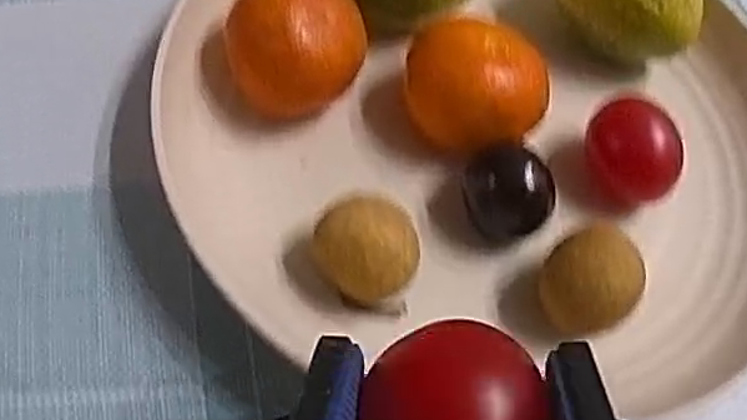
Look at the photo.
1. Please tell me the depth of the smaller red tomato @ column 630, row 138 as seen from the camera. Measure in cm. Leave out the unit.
23.8
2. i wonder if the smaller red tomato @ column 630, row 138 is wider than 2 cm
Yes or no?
yes
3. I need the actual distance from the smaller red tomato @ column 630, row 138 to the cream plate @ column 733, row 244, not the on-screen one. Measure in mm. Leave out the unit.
57
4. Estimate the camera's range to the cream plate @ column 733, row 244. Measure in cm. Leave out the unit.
25.3
